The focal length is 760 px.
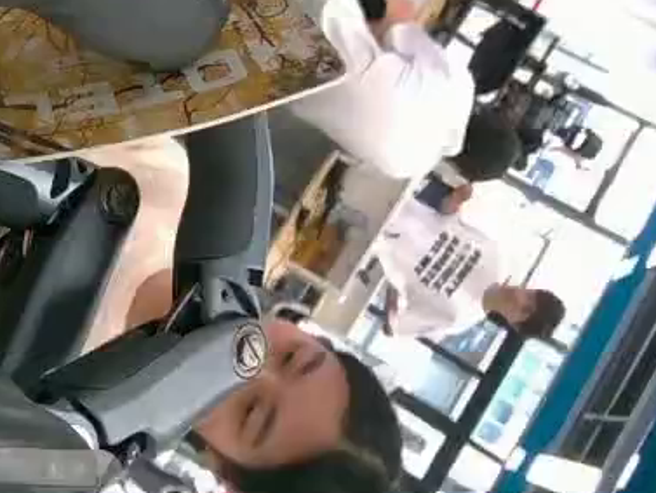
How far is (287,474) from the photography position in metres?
0.695

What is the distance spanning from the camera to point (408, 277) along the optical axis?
314.0cm

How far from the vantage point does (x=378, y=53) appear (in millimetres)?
2003

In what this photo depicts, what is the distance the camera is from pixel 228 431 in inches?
27.32

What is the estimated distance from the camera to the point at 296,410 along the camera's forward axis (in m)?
0.690

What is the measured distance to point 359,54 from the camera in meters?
1.955

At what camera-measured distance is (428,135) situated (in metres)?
2.083

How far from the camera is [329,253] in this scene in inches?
118.11

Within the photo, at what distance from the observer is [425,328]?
3.170 metres
